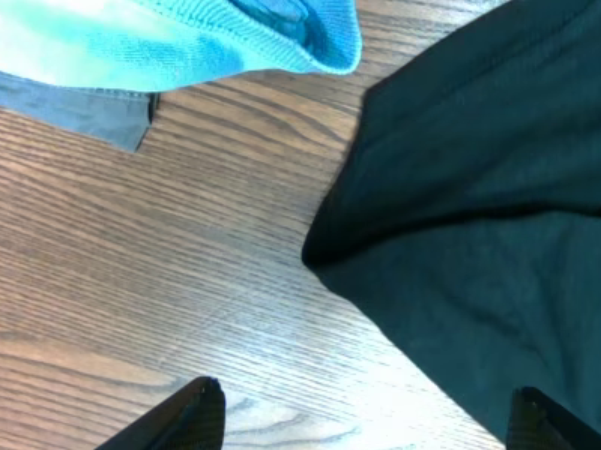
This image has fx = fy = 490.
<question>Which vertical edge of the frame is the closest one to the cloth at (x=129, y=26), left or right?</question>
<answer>Left.</answer>
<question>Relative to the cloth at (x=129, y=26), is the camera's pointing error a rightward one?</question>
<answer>Yes.</answer>
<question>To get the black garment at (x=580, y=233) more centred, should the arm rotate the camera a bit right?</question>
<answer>Yes.</answer>
